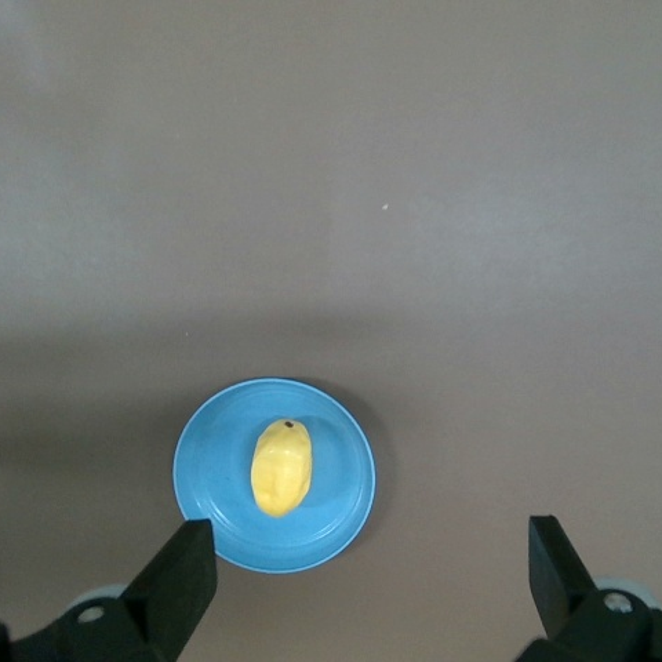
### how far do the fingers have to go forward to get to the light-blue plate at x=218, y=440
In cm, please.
Something like 36.3 centimeters.

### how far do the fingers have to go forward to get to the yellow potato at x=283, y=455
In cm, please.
Something like 30.6 centimeters.

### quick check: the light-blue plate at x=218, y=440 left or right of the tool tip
Left.

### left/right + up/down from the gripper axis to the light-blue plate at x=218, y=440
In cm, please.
Go 17.5 centimeters left and 9.0 centimeters down.

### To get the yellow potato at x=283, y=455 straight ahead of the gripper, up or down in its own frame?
It's down.

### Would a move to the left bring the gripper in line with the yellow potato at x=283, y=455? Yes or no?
Yes.

